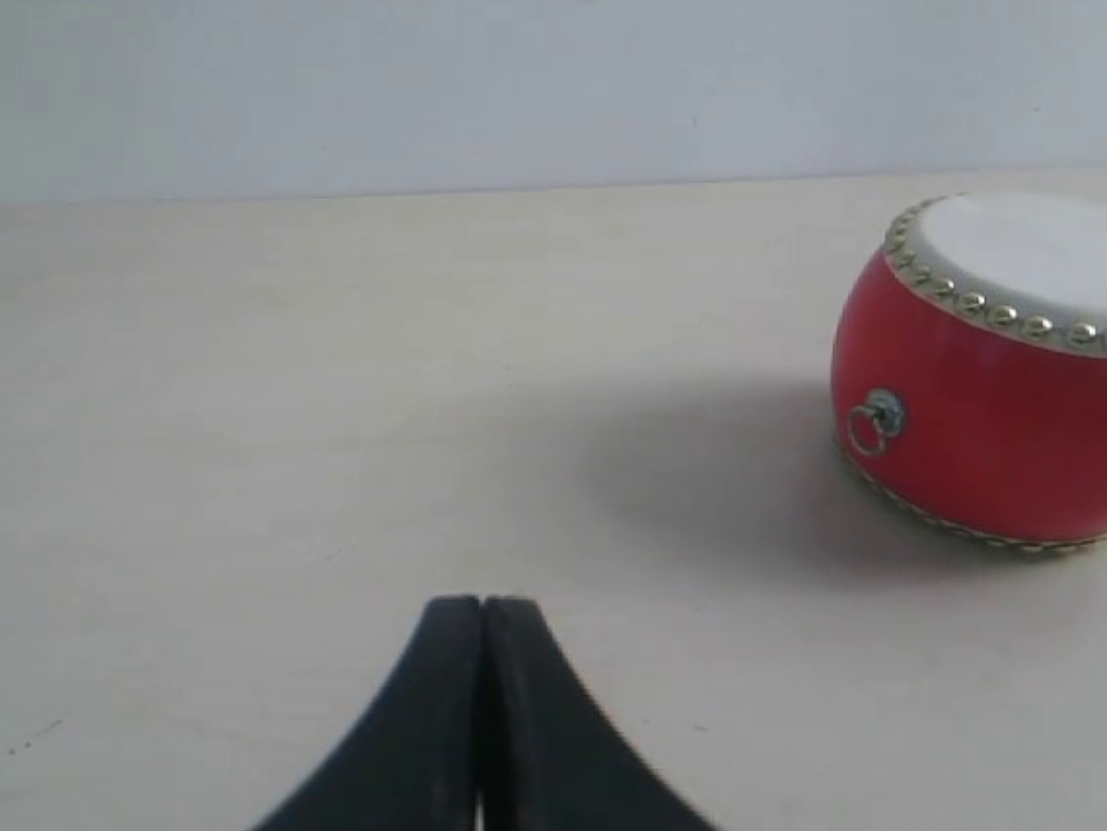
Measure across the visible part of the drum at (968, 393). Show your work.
Actual size ≈ 13.4 cm
Edge pixels: (968, 195), (968, 534)
Size in pixels = 534 − 195 = 339 px
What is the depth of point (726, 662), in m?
0.324
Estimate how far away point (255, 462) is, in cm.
41.3
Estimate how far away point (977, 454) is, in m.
0.330
